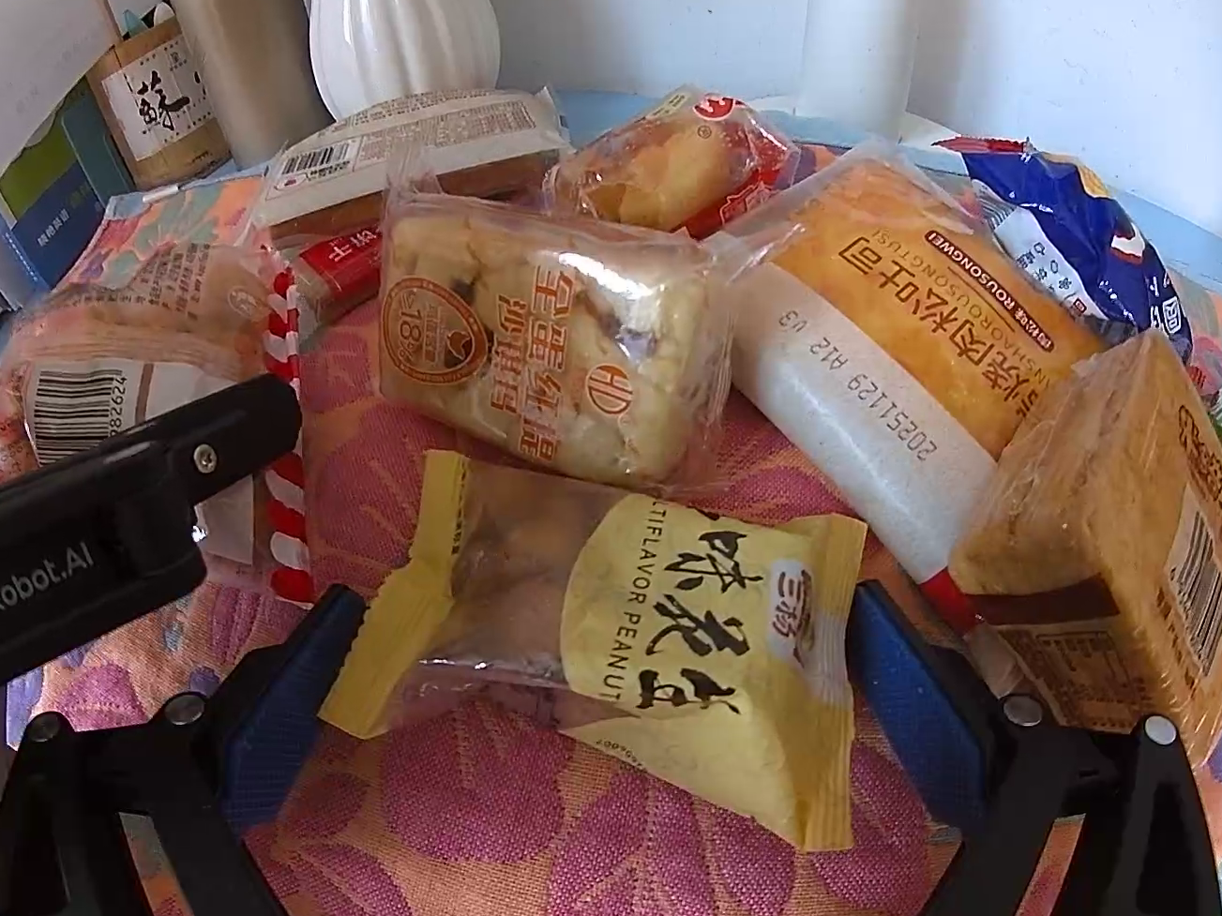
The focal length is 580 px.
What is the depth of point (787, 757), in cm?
7.6
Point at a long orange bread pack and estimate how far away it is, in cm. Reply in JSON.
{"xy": [888, 315], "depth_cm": 11.6}
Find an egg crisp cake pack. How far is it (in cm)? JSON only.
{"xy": [550, 352], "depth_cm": 10.8}
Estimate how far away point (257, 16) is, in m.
0.196
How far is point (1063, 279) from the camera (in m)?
0.115
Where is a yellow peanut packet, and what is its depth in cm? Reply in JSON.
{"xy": [672, 653], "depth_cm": 8.3}
